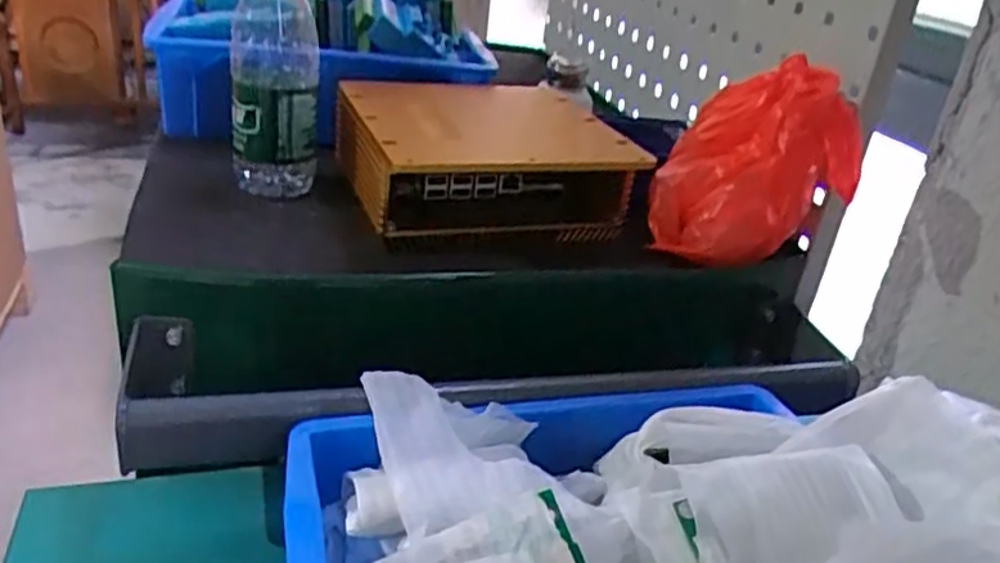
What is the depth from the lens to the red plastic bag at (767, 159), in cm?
54.5
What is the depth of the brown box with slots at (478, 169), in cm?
60.2
